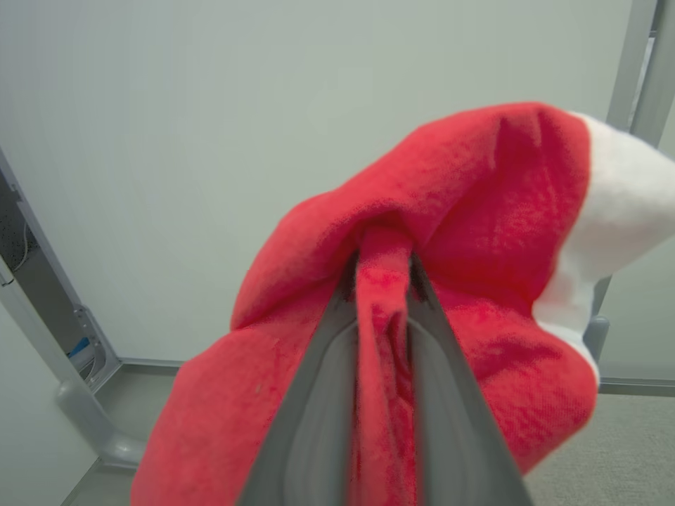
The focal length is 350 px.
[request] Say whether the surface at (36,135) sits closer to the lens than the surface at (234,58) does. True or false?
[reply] False.
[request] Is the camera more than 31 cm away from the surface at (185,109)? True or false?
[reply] True.
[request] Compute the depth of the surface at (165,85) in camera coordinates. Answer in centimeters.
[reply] The z-distance from the camera to the surface at (165,85) is 45.2 cm.
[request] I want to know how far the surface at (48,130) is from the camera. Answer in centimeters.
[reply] Seen from the camera, the surface at (48,130) lies at a depth of 51.6 cm.
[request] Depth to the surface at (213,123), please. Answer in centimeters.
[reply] The distance from the camera to the surface at (213,123) is 47.0 cm.
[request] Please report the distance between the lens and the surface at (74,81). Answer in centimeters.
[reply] Seen from the camera, the surface at (74,81) lies at a depth of 47.0 cm.
